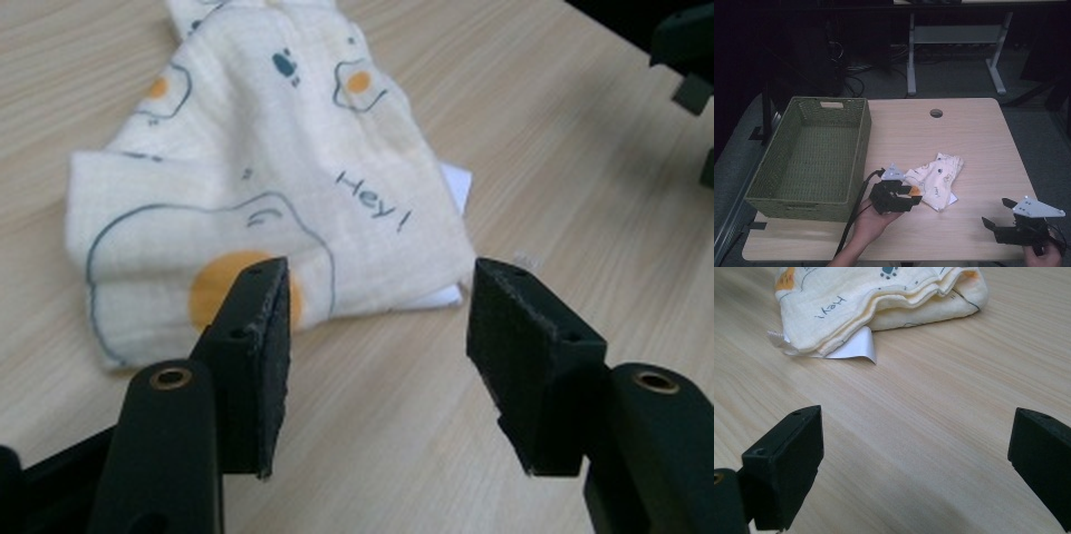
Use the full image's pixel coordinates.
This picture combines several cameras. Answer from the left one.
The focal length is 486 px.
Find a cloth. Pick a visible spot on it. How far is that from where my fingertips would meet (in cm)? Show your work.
Where the fingertips would meet: pixel (380, 299), depth ≈ 11.4 cm
Cloth: pixel (279, 190), depth ≈ 16.2 cm
Ahead = object depth − fingertip depth = 16.2 − 11.4 = 4.8 cm
Right of the fingertips ≈ -2.9 cm
Down from the fingertips ≈ -3.3 cm
Total distance = √(ahead² + right² + down²) = √(4.8² + (-2.9)² + (-3.3)²) = 6.5 cm
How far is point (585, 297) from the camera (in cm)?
21.3
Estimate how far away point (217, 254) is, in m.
0.151
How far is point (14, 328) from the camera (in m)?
0.149
